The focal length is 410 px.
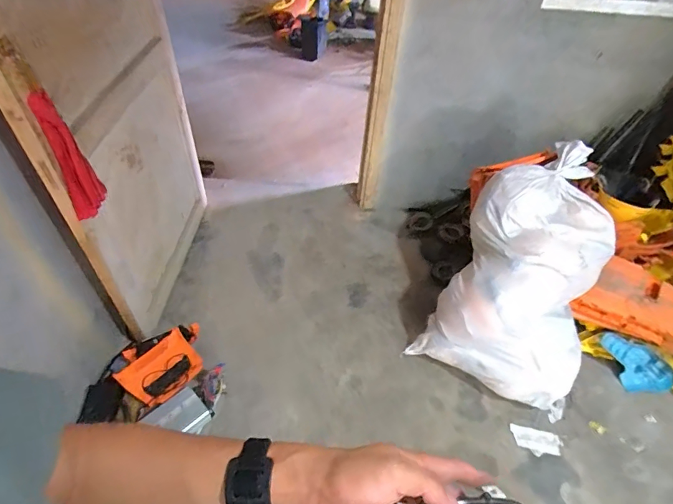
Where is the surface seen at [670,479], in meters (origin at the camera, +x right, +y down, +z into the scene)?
(1.096, 0.748, 1.333)

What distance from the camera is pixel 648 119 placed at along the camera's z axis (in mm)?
1617

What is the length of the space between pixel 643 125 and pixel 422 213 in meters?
0.946

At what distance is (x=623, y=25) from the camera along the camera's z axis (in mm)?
1429

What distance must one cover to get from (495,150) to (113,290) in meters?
1.600

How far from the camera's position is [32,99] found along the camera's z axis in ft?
2.753

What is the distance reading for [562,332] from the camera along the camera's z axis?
131.7cm

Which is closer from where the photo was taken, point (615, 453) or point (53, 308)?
point (53, 308)

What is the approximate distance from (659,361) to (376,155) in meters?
1.360

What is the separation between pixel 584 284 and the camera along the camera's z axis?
1.280 metres

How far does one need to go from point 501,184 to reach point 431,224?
2.288 feet

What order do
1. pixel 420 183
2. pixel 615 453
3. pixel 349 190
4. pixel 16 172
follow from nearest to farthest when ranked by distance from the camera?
pixel 16 172 → pixel 615 453 → pixel 420 183 → pixel 349 190

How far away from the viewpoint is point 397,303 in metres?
1.670

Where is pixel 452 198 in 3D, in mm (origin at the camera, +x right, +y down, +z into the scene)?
(551, -257, 1935)

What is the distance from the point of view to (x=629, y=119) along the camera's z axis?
5.343 feet

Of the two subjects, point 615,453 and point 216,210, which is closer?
point 615,453

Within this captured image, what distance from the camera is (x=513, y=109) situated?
1.653m

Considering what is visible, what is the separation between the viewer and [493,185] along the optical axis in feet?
4.376

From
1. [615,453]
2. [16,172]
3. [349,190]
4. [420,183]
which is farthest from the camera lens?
[349,190]

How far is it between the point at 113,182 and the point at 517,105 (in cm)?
151.5

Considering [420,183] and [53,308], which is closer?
[53,308]

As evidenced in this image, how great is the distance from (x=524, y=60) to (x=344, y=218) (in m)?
0.999

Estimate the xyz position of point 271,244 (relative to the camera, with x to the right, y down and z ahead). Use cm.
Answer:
(-30.9, -3.4, 192.8)
